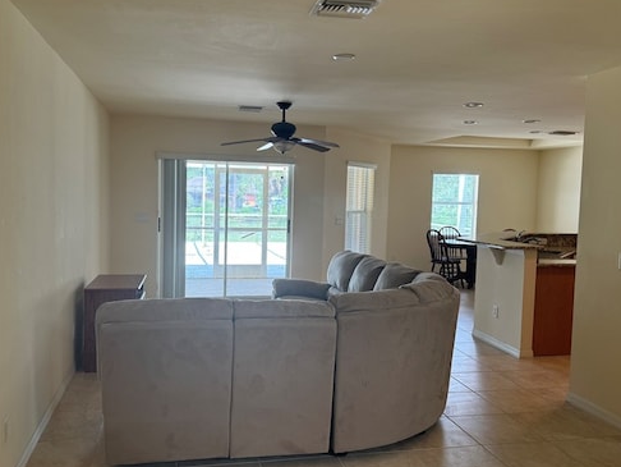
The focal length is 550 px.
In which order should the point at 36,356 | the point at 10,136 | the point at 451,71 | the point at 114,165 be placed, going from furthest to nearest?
the point at 114,165 → the point at 451,71 → the point at 36,356 → the point at 10,136

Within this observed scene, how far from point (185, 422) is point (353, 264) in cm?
269

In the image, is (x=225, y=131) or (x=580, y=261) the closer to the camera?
(x=580, y=261)

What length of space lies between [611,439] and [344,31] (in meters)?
3.04

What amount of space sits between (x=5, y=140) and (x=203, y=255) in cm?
473

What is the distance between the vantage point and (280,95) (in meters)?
4.96

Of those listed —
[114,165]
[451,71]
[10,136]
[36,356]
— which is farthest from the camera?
[114,165]

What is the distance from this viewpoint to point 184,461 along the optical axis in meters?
3.00

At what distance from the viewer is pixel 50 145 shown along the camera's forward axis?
342 centimetres

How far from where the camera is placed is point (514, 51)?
10.9 ft

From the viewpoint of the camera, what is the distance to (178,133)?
6.81 metres

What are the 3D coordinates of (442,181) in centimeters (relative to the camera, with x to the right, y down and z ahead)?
(238, -95, 989)

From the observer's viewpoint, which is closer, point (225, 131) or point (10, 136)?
point (10, 136)

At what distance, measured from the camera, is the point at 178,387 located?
2839 millimetres

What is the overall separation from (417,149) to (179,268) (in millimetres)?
4768

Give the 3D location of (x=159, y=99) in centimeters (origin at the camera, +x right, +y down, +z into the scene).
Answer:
(-150, -133, 535)

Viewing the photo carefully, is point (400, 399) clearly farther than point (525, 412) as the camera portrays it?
No

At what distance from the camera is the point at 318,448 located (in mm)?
3074

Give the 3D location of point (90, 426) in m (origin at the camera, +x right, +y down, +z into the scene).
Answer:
(-1.39, 1.22, 3.42)

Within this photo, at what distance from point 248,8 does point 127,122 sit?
14.6ft

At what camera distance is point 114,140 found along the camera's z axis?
21.7ft

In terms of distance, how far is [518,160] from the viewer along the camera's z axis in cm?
999

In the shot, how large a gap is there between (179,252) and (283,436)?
447 centimetres
